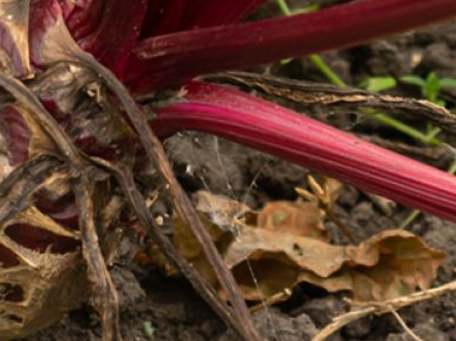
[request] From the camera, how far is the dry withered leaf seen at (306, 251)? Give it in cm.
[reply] 57.1
